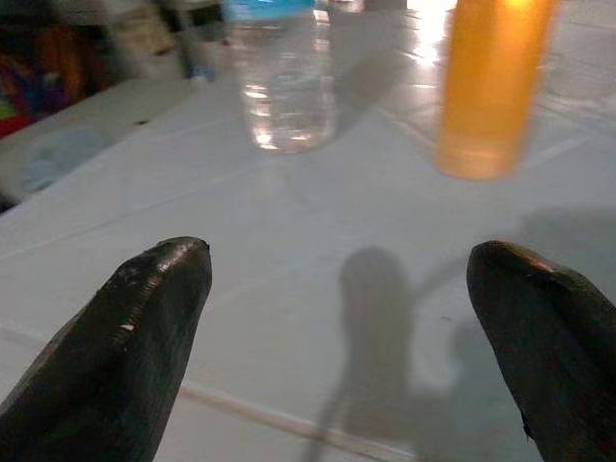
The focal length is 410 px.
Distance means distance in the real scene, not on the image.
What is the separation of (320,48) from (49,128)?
1.076 meters

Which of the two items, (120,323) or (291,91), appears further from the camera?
(291,91)

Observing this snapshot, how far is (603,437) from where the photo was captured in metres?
0.061

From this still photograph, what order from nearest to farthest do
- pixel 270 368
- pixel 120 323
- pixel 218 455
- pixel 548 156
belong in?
pixel 120 323 < pixel 218 455 < pixel 270 368 < pixel 548 156

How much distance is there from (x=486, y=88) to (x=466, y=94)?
11 millimetres

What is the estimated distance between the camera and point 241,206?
268 millimetres

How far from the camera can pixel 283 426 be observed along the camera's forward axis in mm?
150

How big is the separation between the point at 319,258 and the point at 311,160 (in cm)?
11.1

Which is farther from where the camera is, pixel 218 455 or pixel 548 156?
pixel 548 156

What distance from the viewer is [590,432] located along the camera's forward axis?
0.203ft

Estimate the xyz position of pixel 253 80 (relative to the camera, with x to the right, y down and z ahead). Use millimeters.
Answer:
(-36, -102, 278)

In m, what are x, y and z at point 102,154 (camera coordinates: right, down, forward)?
(-0.180, -0.067, 0.362)

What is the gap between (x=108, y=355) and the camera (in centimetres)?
6.1

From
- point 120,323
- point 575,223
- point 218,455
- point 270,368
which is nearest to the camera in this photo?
point 120,323

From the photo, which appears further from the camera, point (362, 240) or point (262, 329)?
point (362, 240)

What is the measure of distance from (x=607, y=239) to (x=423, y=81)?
0.867 feet

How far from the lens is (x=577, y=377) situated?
6.4 cm

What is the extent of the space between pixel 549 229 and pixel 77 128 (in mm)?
1062

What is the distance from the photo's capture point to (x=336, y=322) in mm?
182

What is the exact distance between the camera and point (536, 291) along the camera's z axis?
7.4 centimetres

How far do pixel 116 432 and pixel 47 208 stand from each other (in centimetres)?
28.7

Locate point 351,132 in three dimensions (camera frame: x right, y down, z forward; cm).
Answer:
(3.6, -8.1, 33.7)

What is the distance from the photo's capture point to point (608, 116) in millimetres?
308
